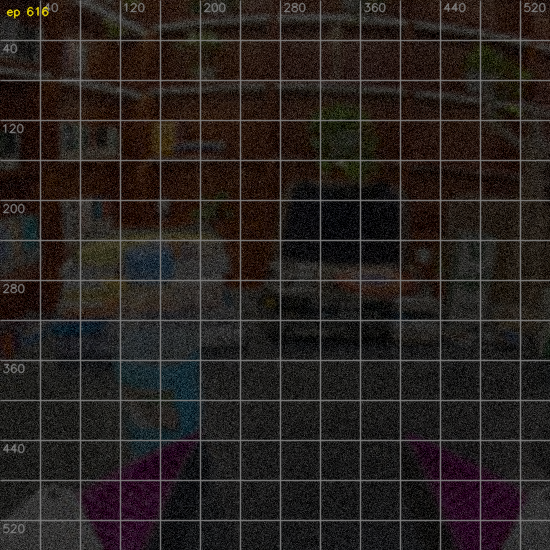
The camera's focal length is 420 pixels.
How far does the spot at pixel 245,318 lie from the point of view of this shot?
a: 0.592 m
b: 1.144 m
a
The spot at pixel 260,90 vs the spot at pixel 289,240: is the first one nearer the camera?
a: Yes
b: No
b
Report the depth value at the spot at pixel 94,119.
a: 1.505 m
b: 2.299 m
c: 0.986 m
b
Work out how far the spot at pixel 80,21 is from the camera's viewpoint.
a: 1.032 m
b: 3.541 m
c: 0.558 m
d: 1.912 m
d
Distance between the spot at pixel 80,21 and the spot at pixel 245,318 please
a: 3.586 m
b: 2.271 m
b
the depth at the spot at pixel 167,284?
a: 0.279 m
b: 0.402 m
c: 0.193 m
a
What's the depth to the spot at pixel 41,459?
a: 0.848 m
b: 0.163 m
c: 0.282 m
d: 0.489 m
c
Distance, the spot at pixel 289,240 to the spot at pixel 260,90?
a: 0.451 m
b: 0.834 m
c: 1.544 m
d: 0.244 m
c
